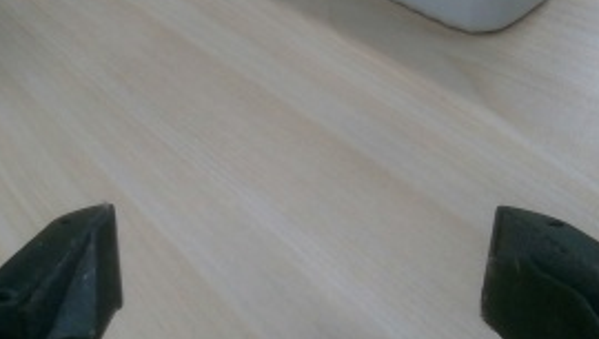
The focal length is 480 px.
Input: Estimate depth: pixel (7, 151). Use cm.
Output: 21.5 cm
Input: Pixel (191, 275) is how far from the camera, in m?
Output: 0.170 m
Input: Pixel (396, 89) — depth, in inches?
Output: 8.7 in
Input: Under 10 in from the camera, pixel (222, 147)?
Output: yes
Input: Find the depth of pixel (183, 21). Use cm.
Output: 26.6 cm
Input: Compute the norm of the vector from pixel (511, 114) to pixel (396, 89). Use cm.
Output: 4.8 cm
